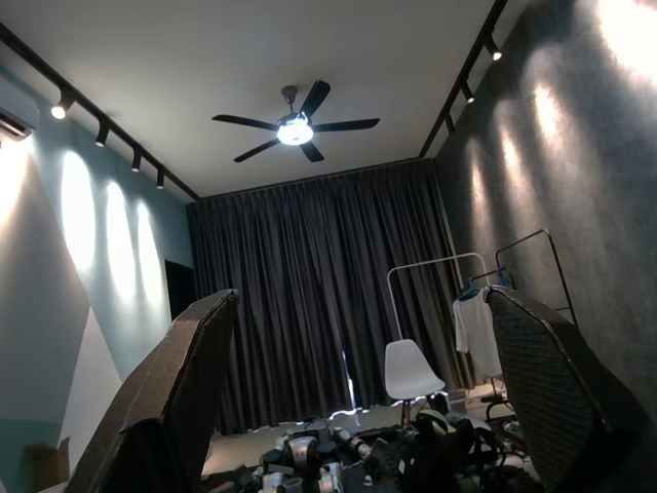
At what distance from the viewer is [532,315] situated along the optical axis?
0.09 metres

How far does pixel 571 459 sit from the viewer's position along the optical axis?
89 mm

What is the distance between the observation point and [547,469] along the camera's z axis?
90 mm

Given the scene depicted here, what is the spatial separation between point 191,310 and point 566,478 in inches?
3.52

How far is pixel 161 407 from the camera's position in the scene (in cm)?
6.9

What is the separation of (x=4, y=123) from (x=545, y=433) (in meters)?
1.85

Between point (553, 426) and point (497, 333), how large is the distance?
0.03 meters

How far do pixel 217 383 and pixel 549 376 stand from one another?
6.9 centimetres

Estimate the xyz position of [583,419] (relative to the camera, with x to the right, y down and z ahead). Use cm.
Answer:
(5.5, 3.9, 9.1)

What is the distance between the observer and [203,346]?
0.280 ft

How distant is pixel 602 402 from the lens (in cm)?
8.7

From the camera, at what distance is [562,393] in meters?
0.08

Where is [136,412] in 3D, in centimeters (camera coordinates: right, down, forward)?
(-3.2, 2.8, 6.8)

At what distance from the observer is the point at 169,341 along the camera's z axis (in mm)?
84

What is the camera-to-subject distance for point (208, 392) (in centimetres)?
8.6

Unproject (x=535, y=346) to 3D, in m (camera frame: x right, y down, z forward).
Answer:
(0.042, 0.022, 0.085)
